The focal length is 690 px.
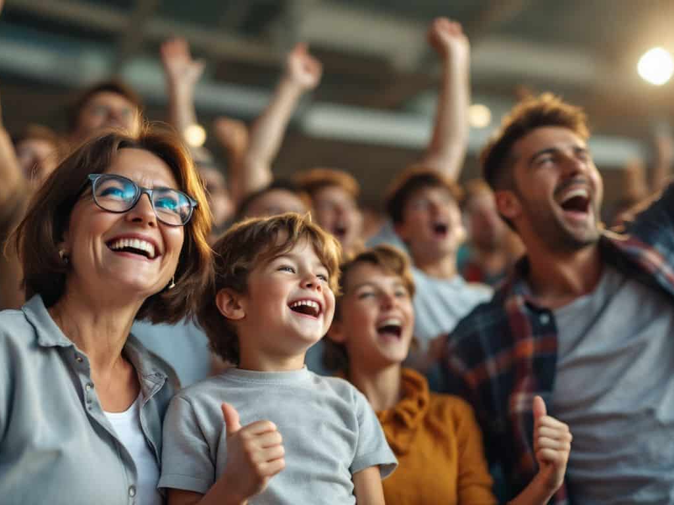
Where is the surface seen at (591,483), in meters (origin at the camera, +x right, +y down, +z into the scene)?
(0.78, 0.71, 2.15)

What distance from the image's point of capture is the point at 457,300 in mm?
3032

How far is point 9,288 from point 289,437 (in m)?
1.27

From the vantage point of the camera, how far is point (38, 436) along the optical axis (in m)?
1.27

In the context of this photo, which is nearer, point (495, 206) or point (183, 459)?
point (183, 459)

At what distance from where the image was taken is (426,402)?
211 cm

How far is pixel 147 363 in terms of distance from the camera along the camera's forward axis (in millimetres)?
1661

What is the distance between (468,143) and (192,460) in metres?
8.57

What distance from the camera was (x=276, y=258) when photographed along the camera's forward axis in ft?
5.70

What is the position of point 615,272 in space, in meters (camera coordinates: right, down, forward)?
(0.95, 0.07, 2.41)

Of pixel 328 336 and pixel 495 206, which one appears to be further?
pixel 495 206

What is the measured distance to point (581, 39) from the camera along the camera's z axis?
878cm

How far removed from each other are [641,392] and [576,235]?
0.54 metres

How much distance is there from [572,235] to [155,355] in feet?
4.72

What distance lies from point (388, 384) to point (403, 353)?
123 millimetres

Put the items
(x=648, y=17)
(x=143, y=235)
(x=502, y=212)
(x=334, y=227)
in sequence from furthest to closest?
(x=648, y=17)
(x=334, y=227)
(x=502, y=212)
(x=143, y=235)

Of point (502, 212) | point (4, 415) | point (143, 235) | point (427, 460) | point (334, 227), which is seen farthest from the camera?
point (334, 227)

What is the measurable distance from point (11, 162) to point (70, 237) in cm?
109

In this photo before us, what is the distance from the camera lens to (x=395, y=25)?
8.15m

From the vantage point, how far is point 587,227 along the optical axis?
2374mm

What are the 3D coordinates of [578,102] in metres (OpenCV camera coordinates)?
(3.38, -2.11, 9.83)

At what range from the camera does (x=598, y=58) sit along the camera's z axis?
921cm
